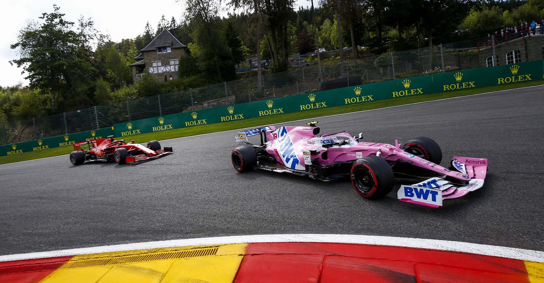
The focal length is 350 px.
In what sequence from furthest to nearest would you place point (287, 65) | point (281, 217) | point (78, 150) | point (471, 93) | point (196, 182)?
point (287, 65)
point (471, 93)
point (78, 150)
point (196, 182)
point (281, 217)

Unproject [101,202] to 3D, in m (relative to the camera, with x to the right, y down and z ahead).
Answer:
(-3.38, 1.21, 6.90)

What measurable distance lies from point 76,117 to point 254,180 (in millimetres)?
28222

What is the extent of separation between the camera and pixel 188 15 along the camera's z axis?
1956 inches

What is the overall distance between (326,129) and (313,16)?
97.3 feet

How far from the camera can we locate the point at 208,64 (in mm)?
48344

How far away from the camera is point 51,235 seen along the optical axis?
534cm

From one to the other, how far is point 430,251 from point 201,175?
227 inches

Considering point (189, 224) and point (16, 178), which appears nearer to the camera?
point (189, 224)

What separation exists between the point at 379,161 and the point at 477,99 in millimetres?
13193

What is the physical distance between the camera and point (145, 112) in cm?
2900

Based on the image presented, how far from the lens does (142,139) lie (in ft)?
70.6

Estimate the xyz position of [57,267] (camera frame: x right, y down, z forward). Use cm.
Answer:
(-256, 151, 416)

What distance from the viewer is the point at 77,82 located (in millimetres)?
47938

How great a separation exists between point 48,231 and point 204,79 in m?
44.5

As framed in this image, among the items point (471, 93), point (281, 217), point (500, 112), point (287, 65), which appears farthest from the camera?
point (287, 65)

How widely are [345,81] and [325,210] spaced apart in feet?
69.0

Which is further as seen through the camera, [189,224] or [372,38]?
[372,38]

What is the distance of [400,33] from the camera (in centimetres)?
4672

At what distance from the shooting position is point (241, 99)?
95.3 feet

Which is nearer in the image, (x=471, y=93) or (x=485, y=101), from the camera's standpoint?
(x=485, y=101)

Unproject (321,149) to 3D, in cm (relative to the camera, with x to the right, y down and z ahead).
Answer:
(87, 15, 615)

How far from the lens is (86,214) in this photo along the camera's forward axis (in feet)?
20.4
